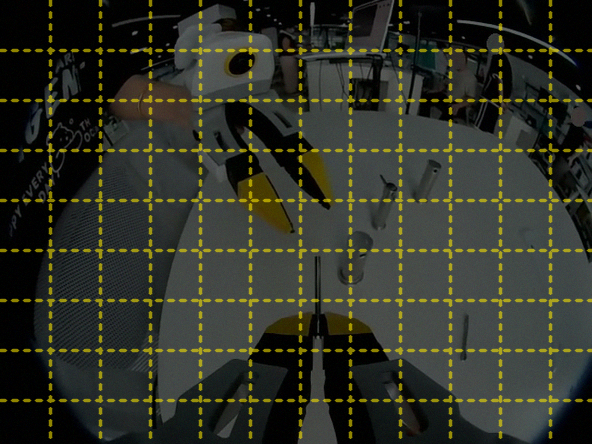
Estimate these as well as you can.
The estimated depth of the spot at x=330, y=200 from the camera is 0.155 m.
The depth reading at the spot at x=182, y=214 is 0.271 m.
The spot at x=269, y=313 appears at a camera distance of 0.174 m.
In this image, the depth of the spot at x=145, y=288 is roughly 0.201 m.
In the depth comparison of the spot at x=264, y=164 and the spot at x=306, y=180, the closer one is the spot at x=306, y=180.
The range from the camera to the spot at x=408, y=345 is 0.143 m.
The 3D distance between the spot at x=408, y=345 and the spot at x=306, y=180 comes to 0.178 m.
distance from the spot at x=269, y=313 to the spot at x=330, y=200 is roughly 0.119 m
